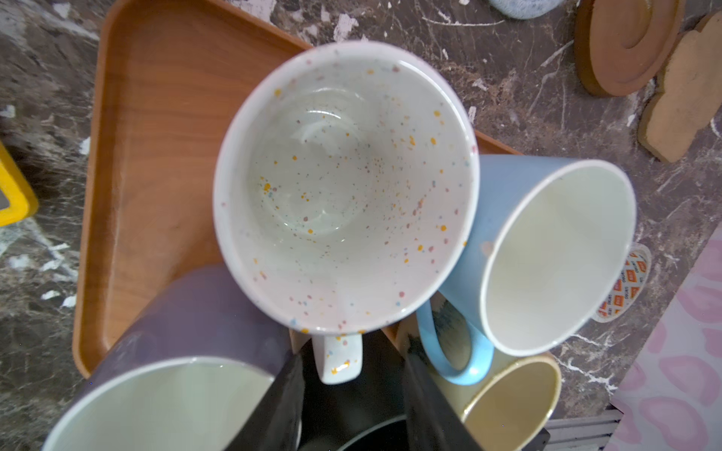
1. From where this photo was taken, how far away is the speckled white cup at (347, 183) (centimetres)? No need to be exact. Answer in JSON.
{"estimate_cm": 15}
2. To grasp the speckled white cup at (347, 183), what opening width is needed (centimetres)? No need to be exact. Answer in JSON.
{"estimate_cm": 8}
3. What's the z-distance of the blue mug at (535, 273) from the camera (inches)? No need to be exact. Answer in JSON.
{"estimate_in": 6}
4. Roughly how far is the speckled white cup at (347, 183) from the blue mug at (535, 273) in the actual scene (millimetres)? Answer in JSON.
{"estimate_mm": 116}
